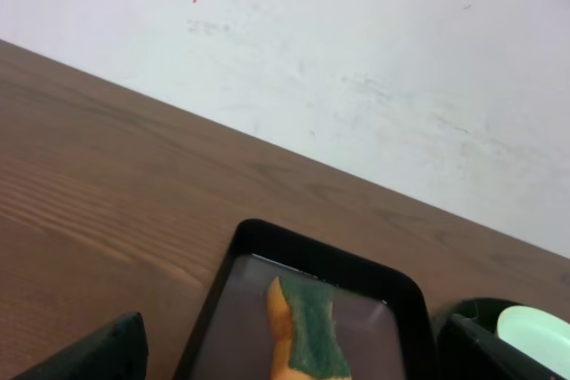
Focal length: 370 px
How close are the fingertips to the plate at (546, 338), distance-wise in metres? -> about 0.450 metres
How far across, left or right, is the sponge at (309, 367) from the jaws in metres? -> 0.011 metres to the right
Give the along-axis distance from the fingertip plane to the sponge at (309, 367). Answer in metres. -> about 0.104 metres
